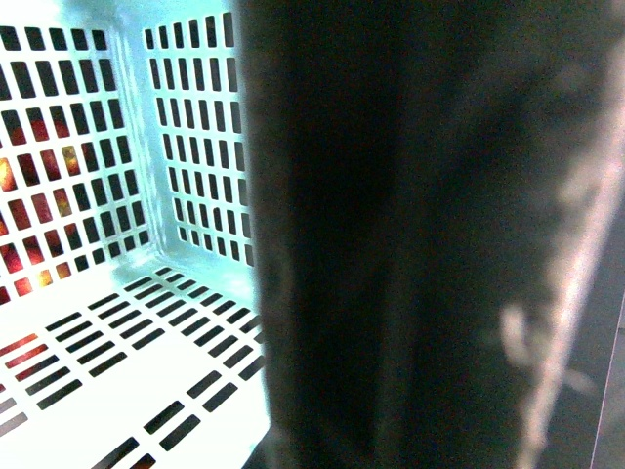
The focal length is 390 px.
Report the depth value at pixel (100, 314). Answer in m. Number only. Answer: 0.290
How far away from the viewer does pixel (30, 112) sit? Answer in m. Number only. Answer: 0.247
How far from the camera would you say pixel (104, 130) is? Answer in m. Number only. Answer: 0.289
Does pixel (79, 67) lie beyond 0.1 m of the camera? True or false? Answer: true
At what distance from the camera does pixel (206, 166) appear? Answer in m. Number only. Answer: 0.297
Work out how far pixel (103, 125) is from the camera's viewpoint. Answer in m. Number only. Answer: 0.287
